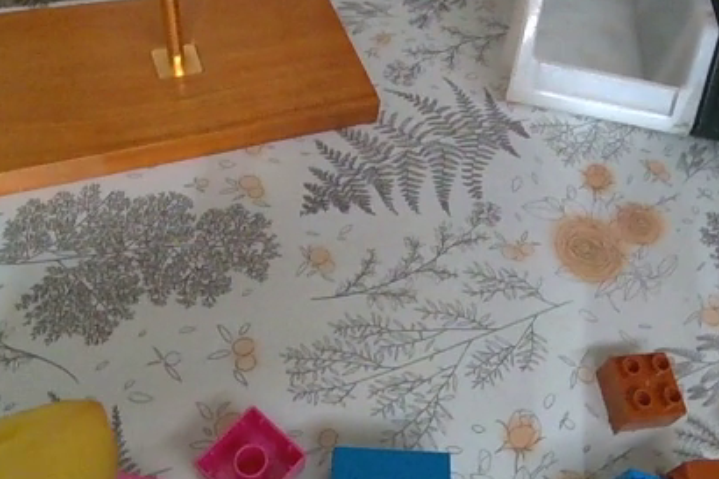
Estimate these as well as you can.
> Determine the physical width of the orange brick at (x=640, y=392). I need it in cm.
approximately 3.7 cm
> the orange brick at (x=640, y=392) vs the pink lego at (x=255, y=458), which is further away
the orange brick
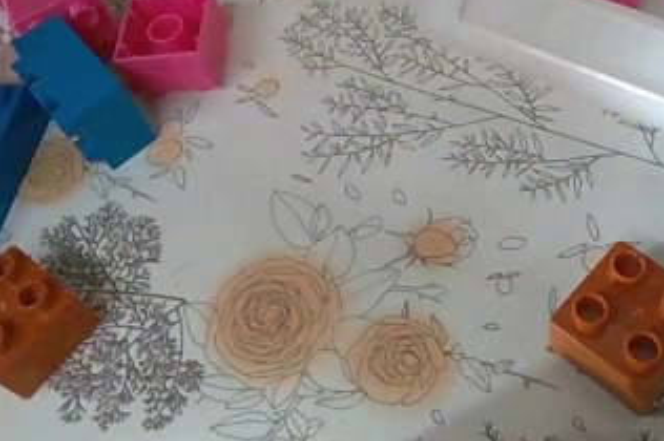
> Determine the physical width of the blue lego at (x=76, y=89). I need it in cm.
approximately 2.3 cm
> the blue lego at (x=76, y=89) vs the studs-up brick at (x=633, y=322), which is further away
the blue lego
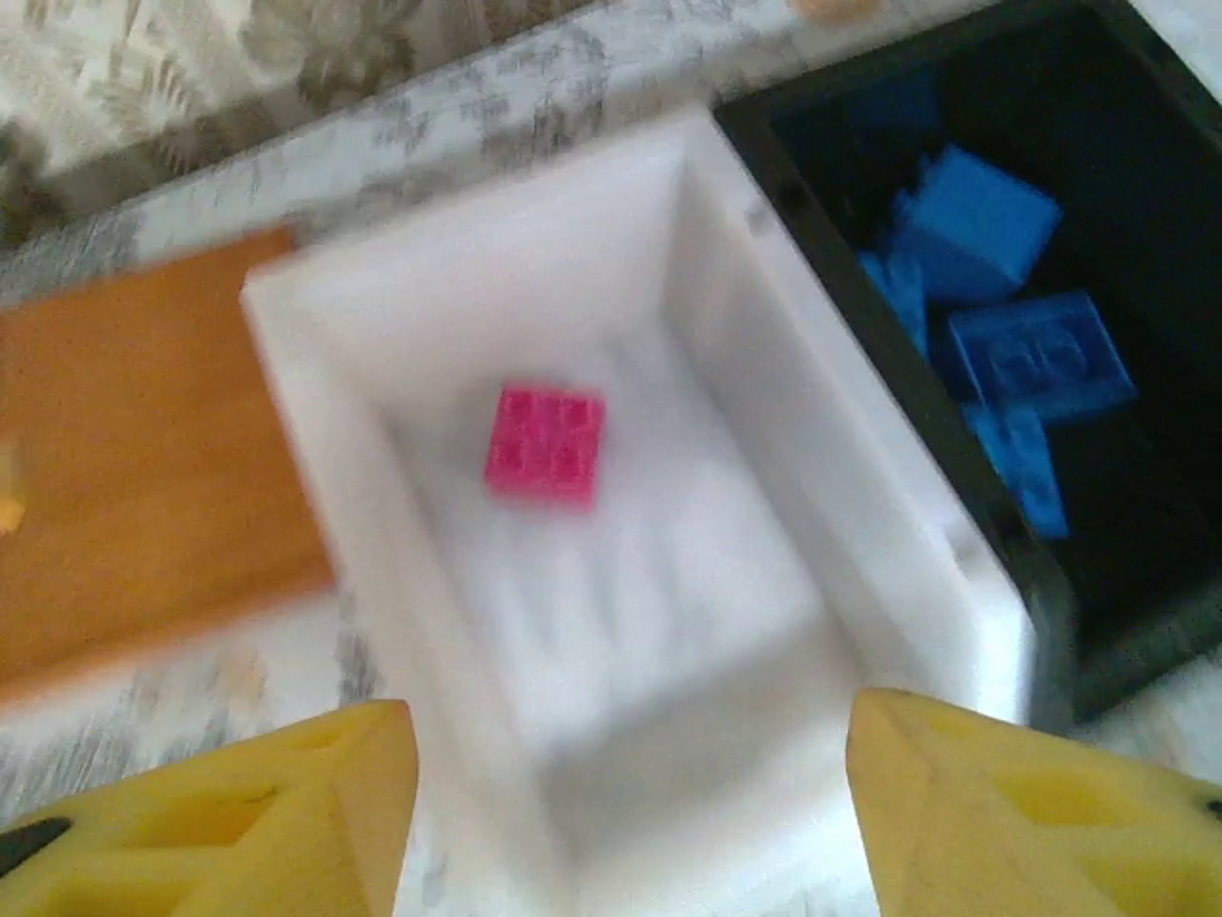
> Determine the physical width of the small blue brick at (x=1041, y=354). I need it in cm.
approximately 4.5 cm
